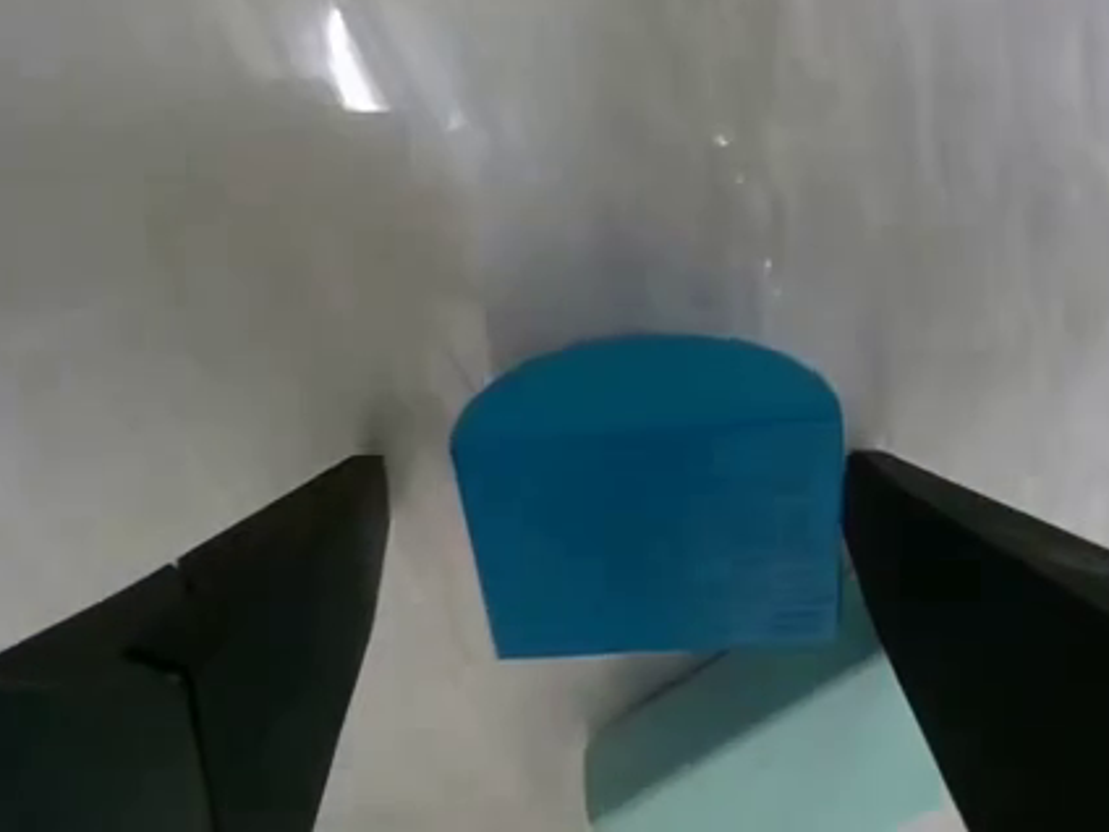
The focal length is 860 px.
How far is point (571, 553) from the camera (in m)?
0.10
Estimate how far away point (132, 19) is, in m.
0.09
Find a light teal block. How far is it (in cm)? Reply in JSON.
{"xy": [785, 741], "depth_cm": 11.3}
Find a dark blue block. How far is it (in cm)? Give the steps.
Position in the image: (647, 493)
Opposite edges: (463, 502), (839, 487)
Span in pixels = sqrt((839 - 463)^2 + (502 - 487)^2) = 376 px
True span ≈ 4.1 cm
Distance = focal length * true span / span in pixels = 860 * 4.1 / 376 = 9.4 cm
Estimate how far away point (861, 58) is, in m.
0.09
